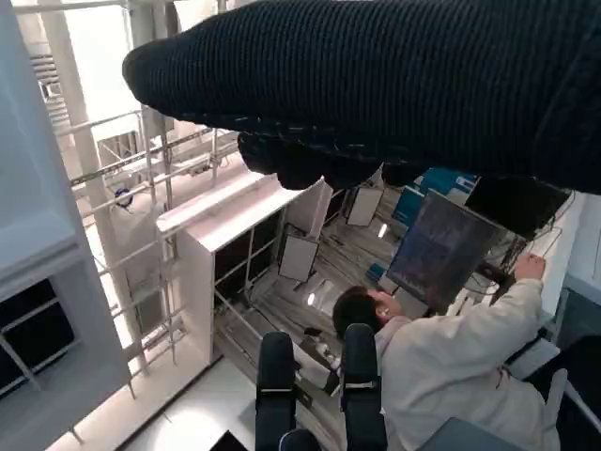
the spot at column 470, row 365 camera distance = 87 cm
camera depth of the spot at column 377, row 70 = 6 cm
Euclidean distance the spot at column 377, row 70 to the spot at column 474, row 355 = 95 cm
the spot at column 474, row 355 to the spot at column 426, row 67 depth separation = 80 cm
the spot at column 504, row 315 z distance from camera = 87 cm
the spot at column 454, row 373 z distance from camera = 89 cm
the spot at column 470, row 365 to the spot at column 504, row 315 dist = 14 cm
